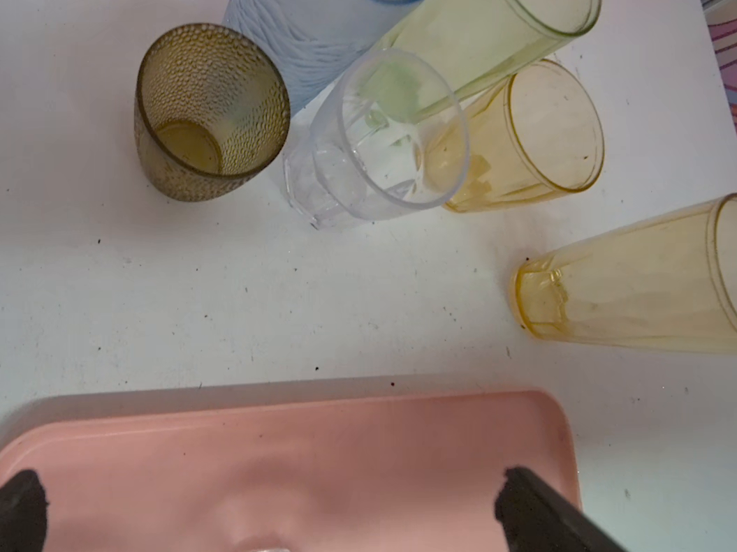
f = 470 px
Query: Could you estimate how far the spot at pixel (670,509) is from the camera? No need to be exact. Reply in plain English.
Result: The distance between the lens and the spot at pixel (670,509) is 46cm.
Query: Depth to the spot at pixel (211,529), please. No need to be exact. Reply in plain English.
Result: Measured from the camera, the spot at pixel (211,529) is 25cm away.
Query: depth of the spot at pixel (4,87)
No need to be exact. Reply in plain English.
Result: The distance from the camera to the spot at pixel (4,87) is 22cm.
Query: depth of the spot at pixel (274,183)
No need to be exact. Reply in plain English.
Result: From where the picture was taken, the spot at pixel (274,183) is about 30cm away.
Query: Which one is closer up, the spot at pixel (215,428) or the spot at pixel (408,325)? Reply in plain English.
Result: Between the spot at pixel (215,428) and the spot at pixel (408,325), the one closer to the camera is the spot at pixel (215,428).
